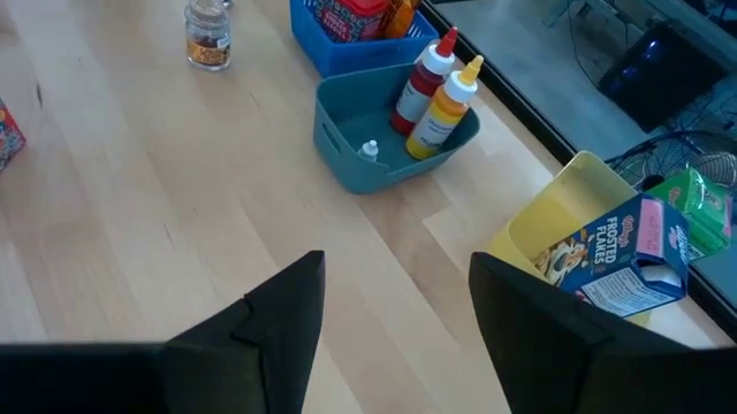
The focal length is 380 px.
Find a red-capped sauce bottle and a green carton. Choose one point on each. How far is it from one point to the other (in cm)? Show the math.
Red-capped sauce bottle: at (433, 68), depth ≈ 34.7 cm
Green carton: at (699, 199), depth ≈ 29.5 cm
Offset in the image plane ≈ 23.7 cm
Depth offset = 34.7 - 29.5 = 5.2 cm
Straight-line distance = √(offset in the image plane² + depth offset²) = √(23.7² + 5.2²) = 24.3 cm
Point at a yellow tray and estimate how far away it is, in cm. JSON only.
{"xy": [587, 190], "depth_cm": 40.2}
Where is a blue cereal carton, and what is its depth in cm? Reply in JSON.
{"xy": [617, 263], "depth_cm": 24.8}
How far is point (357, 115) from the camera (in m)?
0.394
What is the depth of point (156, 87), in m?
0.347
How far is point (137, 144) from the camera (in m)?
0.310
